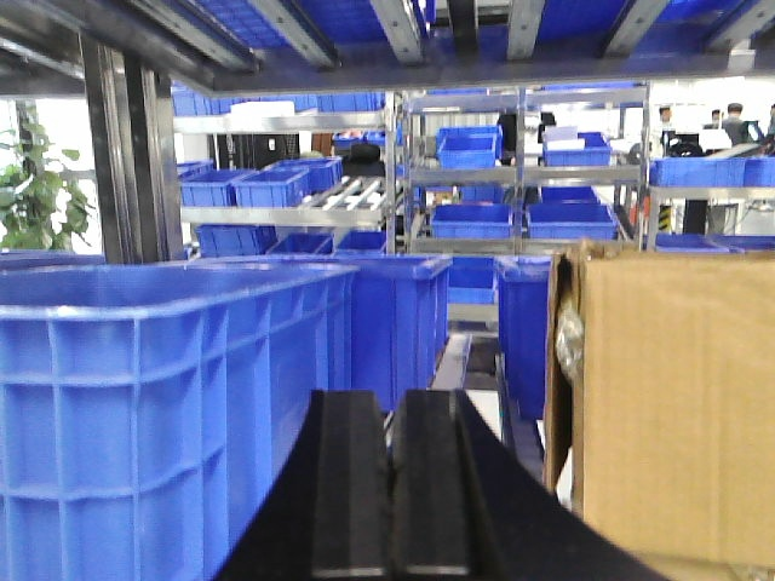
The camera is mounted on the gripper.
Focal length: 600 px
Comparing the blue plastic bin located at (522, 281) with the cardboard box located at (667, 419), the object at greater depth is the blue plastic bin.
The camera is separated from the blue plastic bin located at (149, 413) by 27.0 centimeters.
